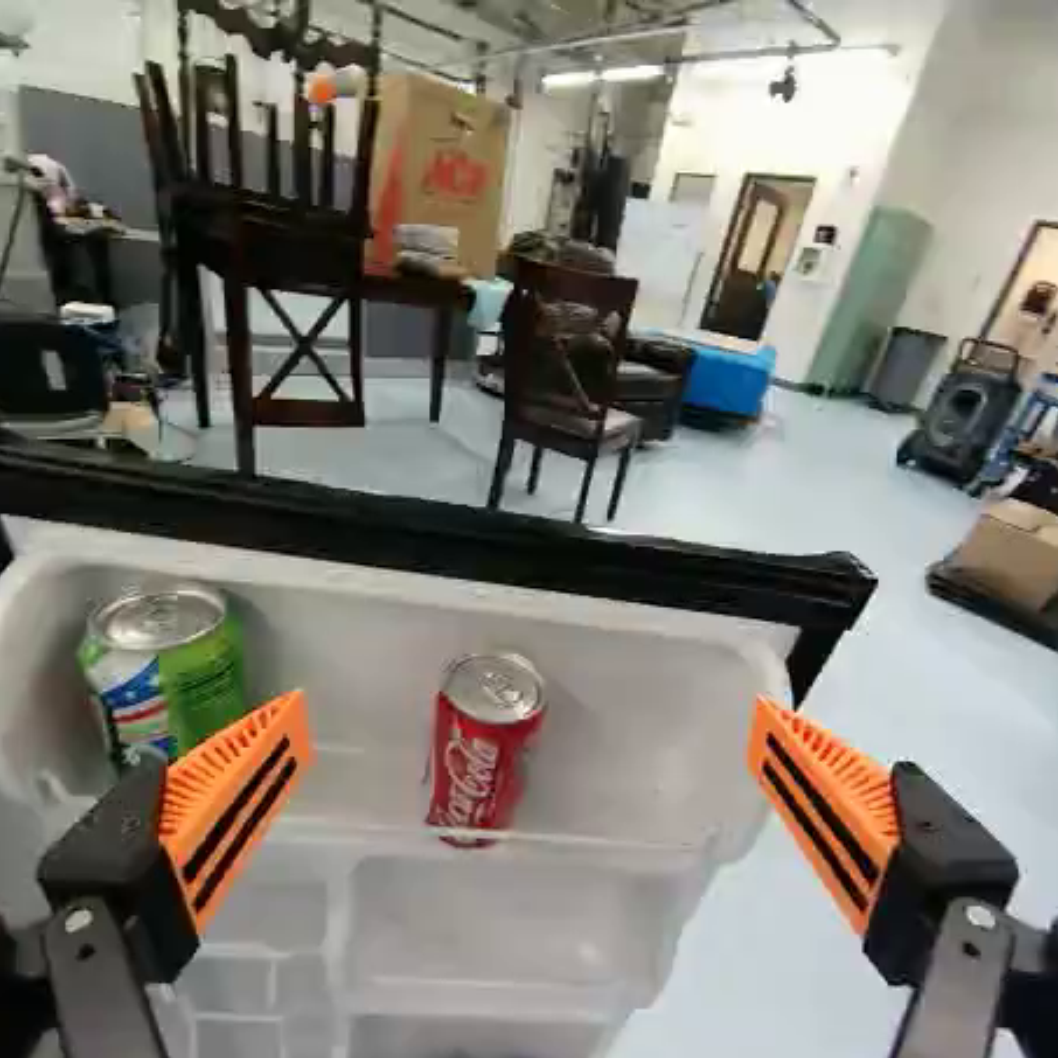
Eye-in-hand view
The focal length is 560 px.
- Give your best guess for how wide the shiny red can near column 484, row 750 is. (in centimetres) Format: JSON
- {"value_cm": 4.7}
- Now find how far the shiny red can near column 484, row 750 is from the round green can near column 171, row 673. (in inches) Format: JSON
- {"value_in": 5.6}
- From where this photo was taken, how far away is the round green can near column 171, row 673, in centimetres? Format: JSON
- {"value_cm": 24.2}
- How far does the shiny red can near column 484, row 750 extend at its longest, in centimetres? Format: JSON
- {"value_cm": 9.3}
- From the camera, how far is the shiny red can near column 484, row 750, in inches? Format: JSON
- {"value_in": 10.6}
